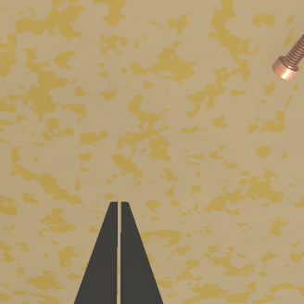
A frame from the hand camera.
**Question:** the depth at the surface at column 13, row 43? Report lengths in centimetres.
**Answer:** 20.7 centimetres

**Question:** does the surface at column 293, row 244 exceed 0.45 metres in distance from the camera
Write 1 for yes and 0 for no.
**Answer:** 0

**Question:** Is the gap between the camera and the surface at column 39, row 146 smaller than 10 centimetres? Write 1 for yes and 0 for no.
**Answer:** 0

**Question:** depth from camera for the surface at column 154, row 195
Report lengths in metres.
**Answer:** 0.265 metres

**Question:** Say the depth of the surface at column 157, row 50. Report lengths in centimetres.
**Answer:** 20.8 centimetres

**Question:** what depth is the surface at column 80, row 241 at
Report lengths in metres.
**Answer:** 0.291 metres

